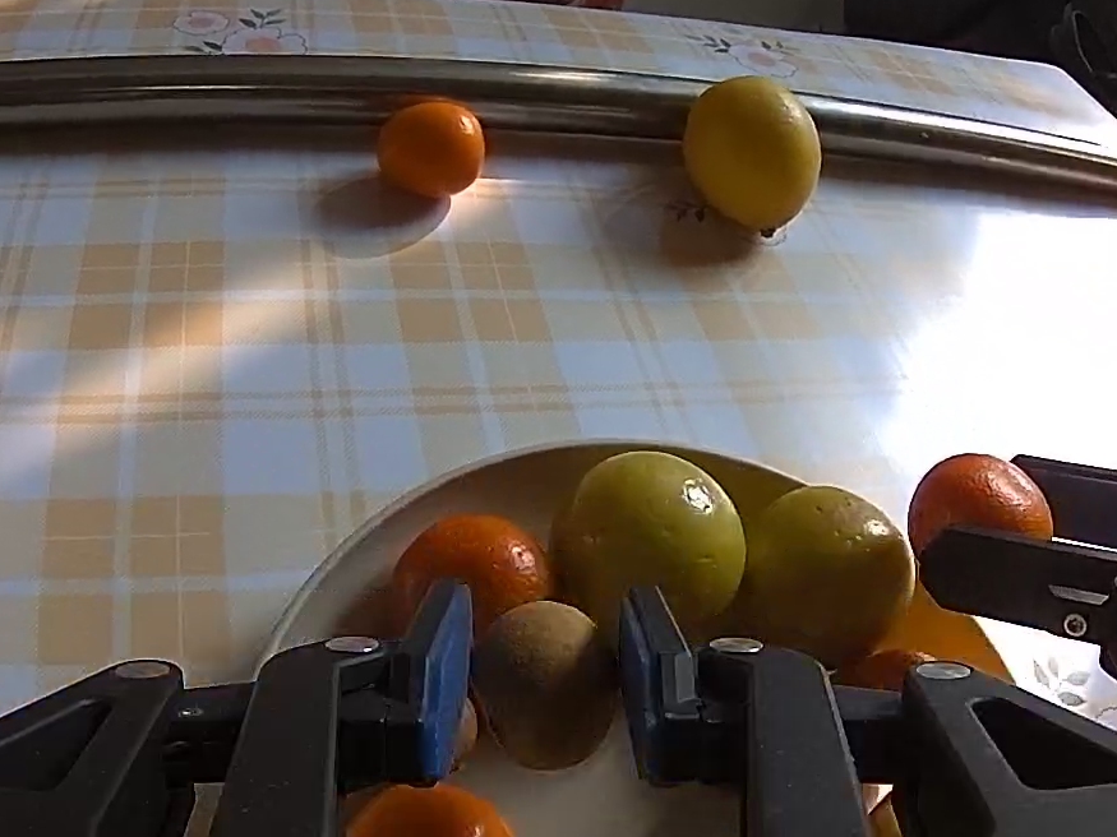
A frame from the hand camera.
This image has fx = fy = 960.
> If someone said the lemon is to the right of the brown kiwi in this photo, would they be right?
Yes
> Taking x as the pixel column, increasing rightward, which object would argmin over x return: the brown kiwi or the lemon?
The brown kiwi
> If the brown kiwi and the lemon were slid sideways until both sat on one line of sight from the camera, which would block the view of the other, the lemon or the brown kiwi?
The brown kiwi
